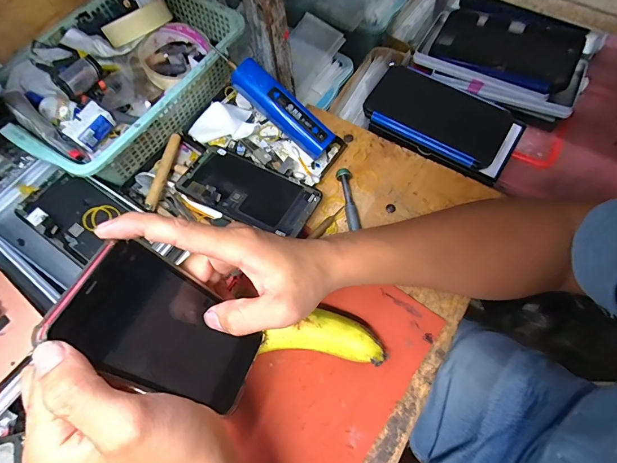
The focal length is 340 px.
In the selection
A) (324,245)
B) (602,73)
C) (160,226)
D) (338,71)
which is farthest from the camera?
(338,71)

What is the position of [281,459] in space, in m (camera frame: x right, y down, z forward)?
(-0.023, 0.199, 0.302)

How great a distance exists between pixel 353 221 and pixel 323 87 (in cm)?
31.2

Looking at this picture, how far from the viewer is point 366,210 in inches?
15.42

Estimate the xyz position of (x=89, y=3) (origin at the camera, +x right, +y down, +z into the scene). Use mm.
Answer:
(-264, -276, 429)

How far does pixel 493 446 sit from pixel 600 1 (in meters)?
0.471

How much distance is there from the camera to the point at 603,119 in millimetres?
439

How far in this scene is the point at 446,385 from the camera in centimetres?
48.1

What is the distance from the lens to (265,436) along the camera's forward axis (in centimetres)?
31.0

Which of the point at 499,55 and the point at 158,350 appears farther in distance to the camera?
the point at 499,55

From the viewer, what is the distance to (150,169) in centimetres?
42.7

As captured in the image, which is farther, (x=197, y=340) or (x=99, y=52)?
(x=99, y=52)

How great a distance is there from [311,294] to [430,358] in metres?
0.160

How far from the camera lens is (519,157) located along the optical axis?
0.428 m

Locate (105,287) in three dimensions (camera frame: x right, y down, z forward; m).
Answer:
(-0.120, 0.033, 0.210)

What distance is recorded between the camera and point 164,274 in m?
0.239

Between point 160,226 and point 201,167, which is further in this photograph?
point 201,167

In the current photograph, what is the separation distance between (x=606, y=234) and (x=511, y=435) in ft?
0.977

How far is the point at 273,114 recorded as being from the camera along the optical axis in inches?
15.55

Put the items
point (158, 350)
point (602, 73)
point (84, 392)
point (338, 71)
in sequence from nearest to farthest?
point (84, 392)
point (158, 350)
point (602, 73)
point (338, 71)

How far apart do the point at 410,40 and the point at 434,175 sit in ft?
1.056

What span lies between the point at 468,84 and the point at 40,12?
51.4cm

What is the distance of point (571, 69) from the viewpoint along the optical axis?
397mm
